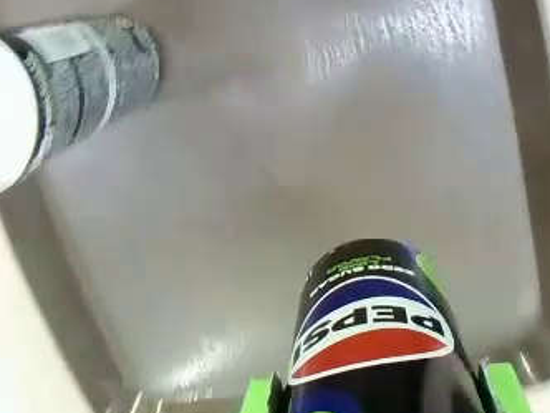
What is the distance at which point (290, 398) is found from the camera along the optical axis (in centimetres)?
13.4

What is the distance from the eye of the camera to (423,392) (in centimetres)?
11.5

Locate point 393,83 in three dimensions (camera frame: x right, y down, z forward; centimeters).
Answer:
(5.3, -5.6, 26.7)

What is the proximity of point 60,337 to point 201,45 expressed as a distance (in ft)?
0.60

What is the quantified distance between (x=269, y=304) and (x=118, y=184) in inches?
4.01

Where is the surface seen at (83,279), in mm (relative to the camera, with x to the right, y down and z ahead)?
(-111, 41, 335)

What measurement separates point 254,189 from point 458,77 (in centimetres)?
11.2

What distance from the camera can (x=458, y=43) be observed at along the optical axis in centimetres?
25.6

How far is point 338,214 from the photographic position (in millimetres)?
294

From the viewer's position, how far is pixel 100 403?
342 mm

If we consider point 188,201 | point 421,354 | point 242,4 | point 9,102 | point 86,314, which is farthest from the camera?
point 86,314

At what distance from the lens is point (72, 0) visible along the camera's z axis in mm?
278

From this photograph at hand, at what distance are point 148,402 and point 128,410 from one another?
0.045 ft

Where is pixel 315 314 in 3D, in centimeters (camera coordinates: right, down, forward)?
(1.1, 3.0, 16.3)

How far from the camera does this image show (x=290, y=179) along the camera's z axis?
0.29 m

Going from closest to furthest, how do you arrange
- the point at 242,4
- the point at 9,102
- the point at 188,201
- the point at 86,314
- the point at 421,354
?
the point at 421,354, the point at 9,102, the point at 242,4, the point at 188,201, the point at 86,314

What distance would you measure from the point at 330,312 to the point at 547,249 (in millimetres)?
171

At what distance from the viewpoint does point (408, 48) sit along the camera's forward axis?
0.26m

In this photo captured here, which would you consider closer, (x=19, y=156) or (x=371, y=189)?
(x=19, y=156)

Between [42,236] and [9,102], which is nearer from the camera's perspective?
[9,102]

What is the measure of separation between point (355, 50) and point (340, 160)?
0.05m

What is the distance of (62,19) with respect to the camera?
0.28 meters

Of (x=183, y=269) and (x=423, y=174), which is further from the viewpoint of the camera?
(x=183, y=269)
